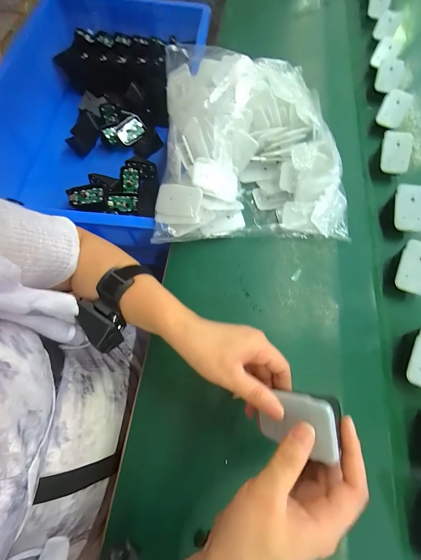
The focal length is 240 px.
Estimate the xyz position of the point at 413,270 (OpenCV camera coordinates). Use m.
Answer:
(0.270, -0.013, 0.329)

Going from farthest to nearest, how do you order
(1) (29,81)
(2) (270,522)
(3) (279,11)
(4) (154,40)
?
1. (3) (279,11)
2. (4) (154,40)
3. (1) (29,81)
4. (2) (270,522)

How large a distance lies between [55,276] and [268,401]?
25.0 centimetres

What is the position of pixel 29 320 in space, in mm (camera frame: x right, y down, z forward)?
(-167, 37, 225)

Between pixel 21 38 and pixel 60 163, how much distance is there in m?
0.255

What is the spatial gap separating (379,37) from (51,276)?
73.6cm

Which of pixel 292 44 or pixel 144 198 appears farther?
pixel 292 44

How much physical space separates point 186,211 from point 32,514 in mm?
378

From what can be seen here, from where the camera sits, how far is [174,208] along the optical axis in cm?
35.4

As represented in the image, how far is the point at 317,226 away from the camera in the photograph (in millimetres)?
364

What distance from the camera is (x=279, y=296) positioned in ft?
1.131

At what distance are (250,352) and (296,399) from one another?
5.2 cm

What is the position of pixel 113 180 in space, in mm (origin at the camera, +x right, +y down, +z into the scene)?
(-207, -213, 517)

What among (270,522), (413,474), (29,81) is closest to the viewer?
(270,522)

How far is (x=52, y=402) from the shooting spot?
8.98 inches

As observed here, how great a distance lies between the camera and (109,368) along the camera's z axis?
36.0 centimetres

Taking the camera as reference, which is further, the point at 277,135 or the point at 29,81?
the point at 29,81

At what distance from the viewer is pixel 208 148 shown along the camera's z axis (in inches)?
15.14

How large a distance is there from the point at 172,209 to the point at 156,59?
0.463 meters

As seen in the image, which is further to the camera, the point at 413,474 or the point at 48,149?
the point at 48,149

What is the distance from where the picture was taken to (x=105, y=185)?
1.652ft

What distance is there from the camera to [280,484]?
0.584 feet

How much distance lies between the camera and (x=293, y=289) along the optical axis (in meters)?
0.347
